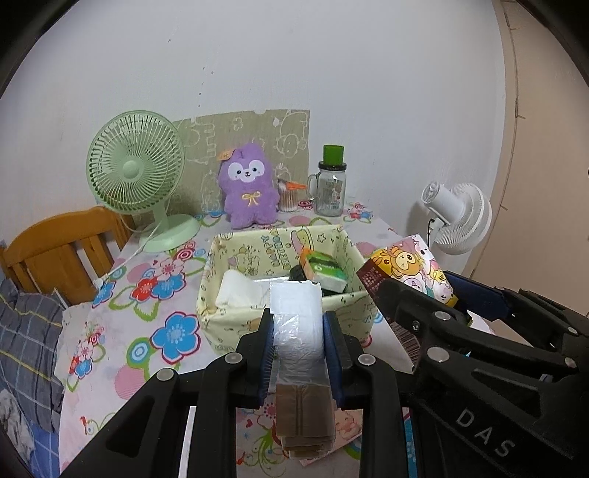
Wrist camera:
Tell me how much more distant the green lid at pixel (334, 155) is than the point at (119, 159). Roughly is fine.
217 mm
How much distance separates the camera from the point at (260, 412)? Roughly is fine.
203 mm
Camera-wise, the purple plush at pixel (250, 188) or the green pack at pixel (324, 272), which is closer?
the green pack
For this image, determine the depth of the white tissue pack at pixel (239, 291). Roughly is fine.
267 mm
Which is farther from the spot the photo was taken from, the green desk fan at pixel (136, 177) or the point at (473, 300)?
the green desk fan at pixel (136, 177)
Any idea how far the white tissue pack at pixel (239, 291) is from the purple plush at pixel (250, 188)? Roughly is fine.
315 mm
